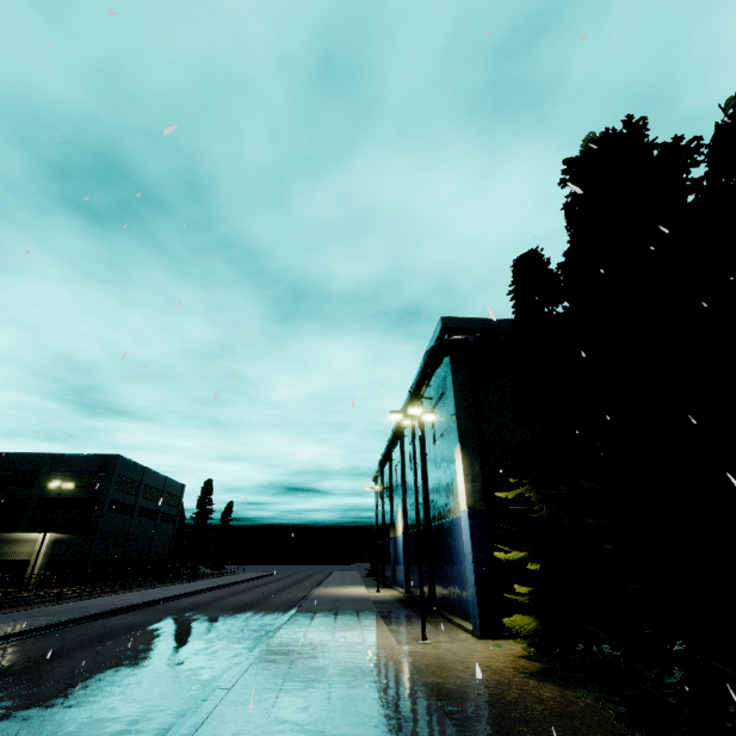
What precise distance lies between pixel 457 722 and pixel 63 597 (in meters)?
34.8

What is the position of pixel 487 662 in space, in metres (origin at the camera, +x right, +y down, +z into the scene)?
(3.98, 9.83, 12.70)

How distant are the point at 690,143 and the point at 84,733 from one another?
1938 centimetres

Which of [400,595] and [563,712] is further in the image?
[400,595]

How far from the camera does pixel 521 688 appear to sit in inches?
401

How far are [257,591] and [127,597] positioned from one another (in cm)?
1263

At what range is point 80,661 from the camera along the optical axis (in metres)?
13.5

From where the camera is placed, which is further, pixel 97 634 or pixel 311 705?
pixel 97 634

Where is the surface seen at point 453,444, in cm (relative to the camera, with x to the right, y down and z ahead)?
(471, 422, 2083)

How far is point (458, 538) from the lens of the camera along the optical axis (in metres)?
21.1

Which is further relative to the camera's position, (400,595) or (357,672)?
(400,595)

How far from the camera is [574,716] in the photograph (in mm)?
8431

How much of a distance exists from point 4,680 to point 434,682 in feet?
41.8

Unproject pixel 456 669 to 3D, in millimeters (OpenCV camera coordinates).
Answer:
(2765, 9440, 11914)

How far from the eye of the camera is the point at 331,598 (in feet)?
101

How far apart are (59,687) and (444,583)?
62.6 feet

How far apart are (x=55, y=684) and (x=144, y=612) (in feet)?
54.6

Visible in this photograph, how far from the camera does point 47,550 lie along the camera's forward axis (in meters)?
38.9

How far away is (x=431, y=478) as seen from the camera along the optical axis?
27916mm

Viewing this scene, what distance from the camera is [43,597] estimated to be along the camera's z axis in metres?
30.3

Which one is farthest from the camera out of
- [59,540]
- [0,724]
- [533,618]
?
[59,540]

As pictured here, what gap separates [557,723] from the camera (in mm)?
8074

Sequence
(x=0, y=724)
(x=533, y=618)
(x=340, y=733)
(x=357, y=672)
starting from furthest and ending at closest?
(x=533, y=618) → (x=357, y=672) → (x=0, y=724) → (x=340, y=733)
